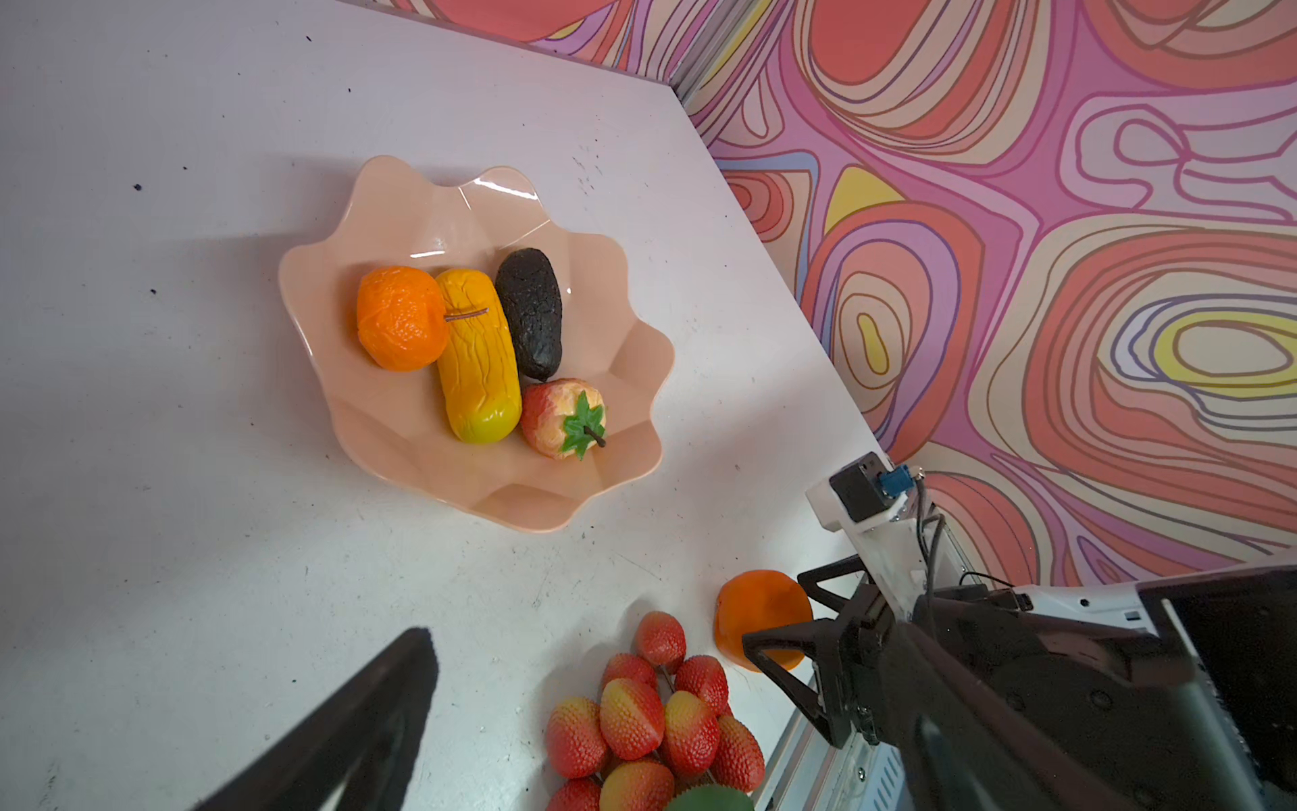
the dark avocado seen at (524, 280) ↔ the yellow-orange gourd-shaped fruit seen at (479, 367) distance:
3.3 inches
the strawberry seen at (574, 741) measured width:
1.2 inches
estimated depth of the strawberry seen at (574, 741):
9.8 inches
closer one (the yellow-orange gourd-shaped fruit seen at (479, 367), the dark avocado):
the yellow-orange gourd-shaped fruit
